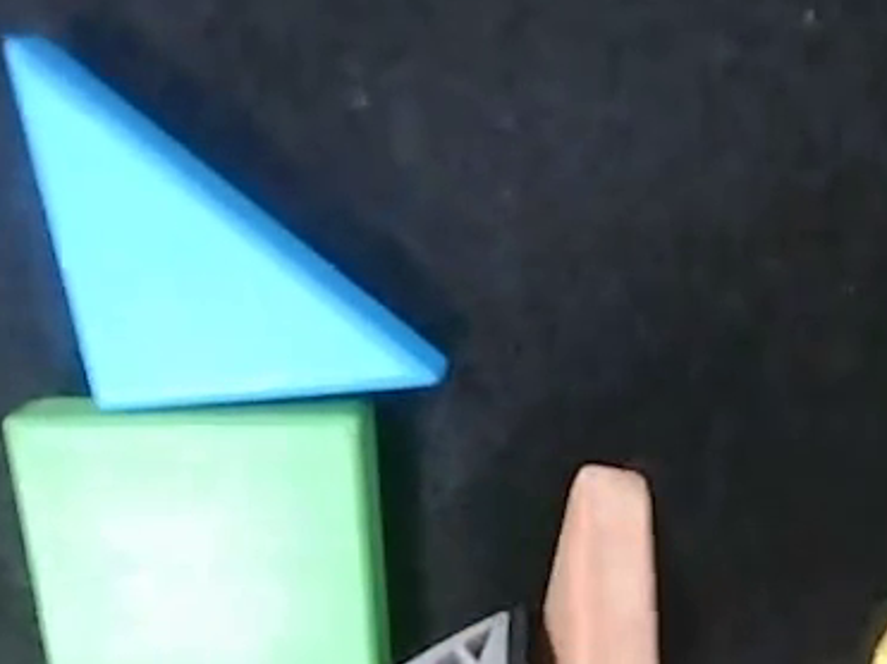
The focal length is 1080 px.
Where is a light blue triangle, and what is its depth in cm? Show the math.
Position in the image: (202, 304)
Opposite edges: (89, 378), (238, 191)
Size in pixels = sqrt((238 - 89)^2 + (378 - 191)^2) = 239 px
True size ≈ 2.3 cm
Distance from the camera = focal length * true size / size in pixels = 1080 * 2.3 / 239 = 10.4 cm
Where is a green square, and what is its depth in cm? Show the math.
Position in the image: (202, 543)
Opposite edges: (29, 563), (381, 563)
Size in pixels = 381 - 29 = 352 px
True size ≈ 3.5 cm
Distance from the camera = focal length * true size / size in pixels = 1080 * 3.5 / 352 = 10.7 cm
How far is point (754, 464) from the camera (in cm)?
11.3
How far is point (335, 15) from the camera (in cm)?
10.0
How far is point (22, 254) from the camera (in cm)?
10.8
